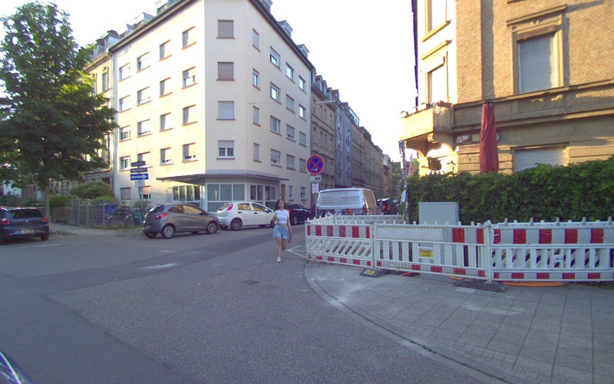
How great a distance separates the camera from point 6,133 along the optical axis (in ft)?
47.8

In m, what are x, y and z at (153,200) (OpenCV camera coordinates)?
(-13.02, 0.69, 29.41)

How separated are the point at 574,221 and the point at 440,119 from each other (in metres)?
8.81

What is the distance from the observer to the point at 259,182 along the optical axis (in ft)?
89.6

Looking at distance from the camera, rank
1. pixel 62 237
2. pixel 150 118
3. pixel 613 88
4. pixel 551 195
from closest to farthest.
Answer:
1. pixel 551 195
2. pixel 613 88
3. pixel 62 237
4. pixel 150 118

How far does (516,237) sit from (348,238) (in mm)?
3224

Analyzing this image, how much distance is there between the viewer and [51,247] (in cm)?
1262

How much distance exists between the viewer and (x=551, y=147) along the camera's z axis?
12787mm

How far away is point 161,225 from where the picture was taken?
1450 centimetres

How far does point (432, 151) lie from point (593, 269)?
1031cm

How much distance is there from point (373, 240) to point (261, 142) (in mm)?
21539

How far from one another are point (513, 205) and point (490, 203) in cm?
40

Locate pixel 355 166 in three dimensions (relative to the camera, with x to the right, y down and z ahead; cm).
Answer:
(918, -472, 6768)

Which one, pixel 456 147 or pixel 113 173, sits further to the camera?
pixel 113 173

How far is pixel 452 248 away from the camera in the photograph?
255 inches

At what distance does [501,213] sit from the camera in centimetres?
721

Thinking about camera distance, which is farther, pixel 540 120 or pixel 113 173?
pixel 113 173

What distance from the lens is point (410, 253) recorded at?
27.2 feet

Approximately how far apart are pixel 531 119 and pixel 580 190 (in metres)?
7.43

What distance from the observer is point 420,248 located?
6.90m

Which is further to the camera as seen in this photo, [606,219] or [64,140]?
[64,140]

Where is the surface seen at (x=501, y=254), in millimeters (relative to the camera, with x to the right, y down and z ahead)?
(3513, 1108, 6593)

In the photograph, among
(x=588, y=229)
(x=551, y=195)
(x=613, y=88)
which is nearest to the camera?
(x=588, y=229)
